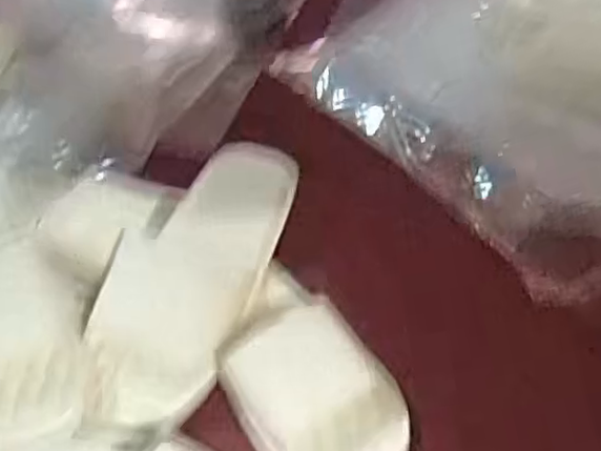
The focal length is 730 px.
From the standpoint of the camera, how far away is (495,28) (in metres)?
0.770

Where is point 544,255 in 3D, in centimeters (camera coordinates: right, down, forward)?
(19.8, 2.4, 61.0)

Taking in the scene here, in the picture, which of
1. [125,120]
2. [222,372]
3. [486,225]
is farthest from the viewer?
[125,120]

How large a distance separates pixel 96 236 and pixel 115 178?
5.7cm

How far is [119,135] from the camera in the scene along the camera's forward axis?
0.781 metres

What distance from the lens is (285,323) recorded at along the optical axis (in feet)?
1.718

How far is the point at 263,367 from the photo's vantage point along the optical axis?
516 millimetres

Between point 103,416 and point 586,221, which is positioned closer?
point 103,416

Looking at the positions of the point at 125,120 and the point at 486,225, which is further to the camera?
the point at 125,120

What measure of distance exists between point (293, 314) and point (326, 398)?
0.203 ft

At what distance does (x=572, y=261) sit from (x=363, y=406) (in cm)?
22.6

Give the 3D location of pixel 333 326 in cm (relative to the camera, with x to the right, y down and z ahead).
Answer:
(2.3, 7.1, 52.5)

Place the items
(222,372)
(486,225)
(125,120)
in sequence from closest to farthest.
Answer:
(222,372) < (486,225) < (125,120)

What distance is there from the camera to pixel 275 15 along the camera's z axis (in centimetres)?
97.6

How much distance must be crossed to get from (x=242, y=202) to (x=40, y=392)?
23.4cm

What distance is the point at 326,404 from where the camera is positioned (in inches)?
20.09

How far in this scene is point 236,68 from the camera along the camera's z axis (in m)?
0.818

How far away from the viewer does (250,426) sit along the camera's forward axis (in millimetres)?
516

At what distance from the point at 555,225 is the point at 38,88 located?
522mm

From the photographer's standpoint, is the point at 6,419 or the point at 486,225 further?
the point at 486,225

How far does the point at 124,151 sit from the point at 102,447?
1.140 ft

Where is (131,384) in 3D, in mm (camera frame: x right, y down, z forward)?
(-128, 120, 552)

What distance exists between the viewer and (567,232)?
620 millimetres
